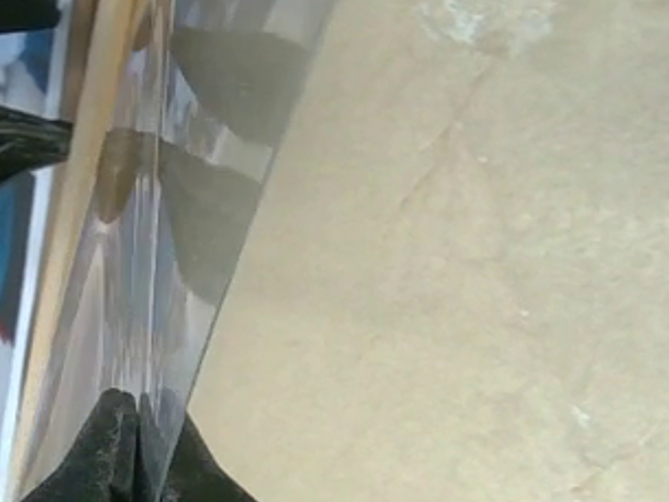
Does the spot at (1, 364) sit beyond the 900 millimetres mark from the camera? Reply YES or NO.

NO

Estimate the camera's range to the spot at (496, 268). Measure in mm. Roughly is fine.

252 millimetres

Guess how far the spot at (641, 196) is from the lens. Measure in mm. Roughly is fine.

224 millimetres

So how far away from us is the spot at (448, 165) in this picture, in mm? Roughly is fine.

264 millimetres

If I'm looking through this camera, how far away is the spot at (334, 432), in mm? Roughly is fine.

293 millimetres

